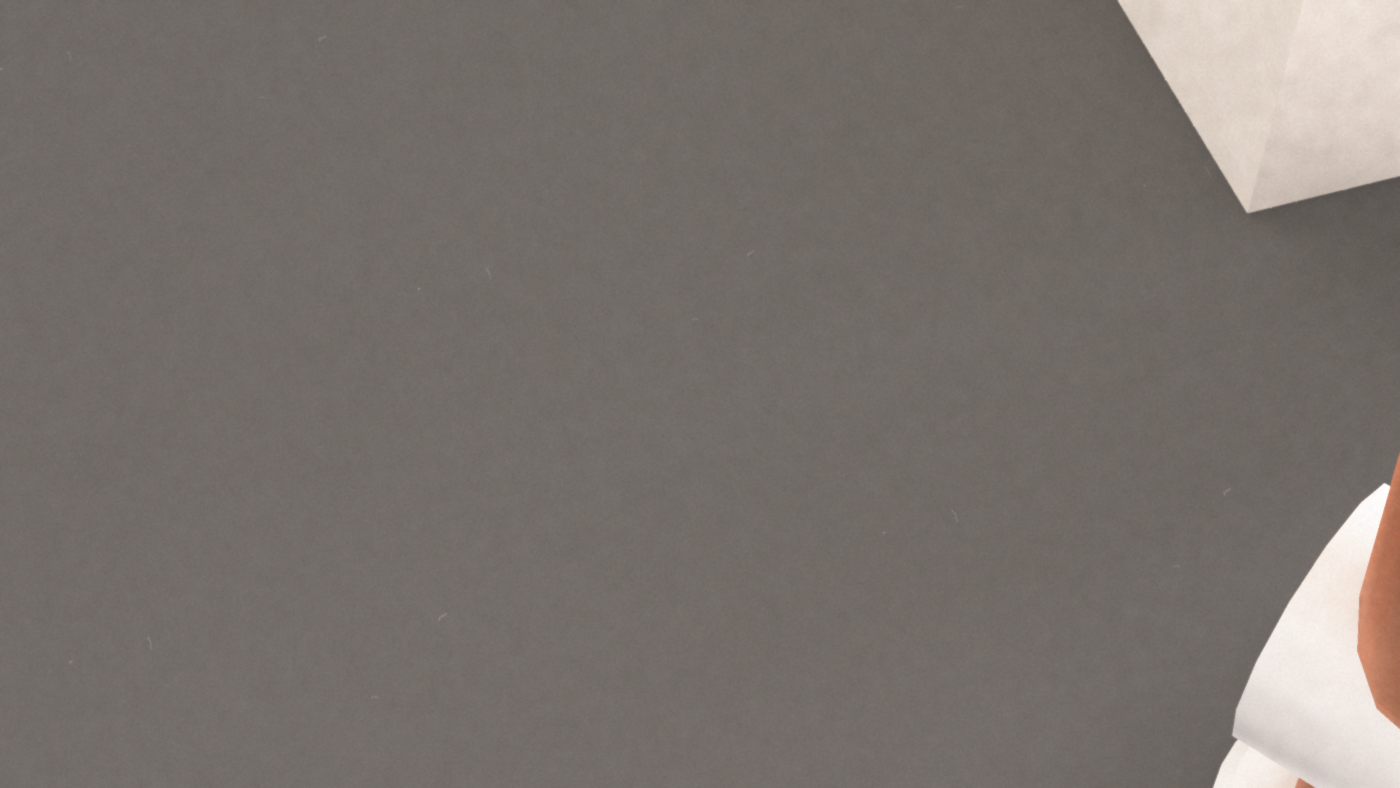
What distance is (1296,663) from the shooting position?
27.20 inches

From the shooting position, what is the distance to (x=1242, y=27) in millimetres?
902

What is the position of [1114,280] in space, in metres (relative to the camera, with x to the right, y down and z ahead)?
(0.121, -0.033, 0.911)

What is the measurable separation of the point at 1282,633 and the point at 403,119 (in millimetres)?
358

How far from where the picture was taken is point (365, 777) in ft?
2.609

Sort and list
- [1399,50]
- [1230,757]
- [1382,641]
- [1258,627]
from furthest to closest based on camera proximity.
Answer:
[1399,50] > [1258,627] > [1230,757] > [1382,641]

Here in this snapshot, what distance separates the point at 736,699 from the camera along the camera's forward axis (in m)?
0.815

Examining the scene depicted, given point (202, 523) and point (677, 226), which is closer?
point (202, 523)

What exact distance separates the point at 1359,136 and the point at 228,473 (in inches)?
13.57

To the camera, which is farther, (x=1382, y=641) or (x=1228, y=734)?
(x=1228, y=734)

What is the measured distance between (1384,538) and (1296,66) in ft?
0.865

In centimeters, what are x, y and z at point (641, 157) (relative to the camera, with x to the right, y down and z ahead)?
(-1.8, -7.1, 93.4)

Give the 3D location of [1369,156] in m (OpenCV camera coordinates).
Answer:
(0.200, -0.071, 0.928)

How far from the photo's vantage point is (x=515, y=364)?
88.2cm

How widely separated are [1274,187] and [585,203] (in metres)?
0.204

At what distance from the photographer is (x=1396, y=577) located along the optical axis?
64.6 cm

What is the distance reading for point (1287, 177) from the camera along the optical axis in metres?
0.922

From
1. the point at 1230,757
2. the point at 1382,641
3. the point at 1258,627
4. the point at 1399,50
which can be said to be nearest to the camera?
the point at 1382,641

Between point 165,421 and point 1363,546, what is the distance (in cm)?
34.3

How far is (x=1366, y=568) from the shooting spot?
68.9 cm

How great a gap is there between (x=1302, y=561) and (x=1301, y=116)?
13.7 cm

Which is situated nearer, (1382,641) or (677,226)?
(1382,641)

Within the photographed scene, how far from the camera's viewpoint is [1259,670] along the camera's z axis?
0.695 meters
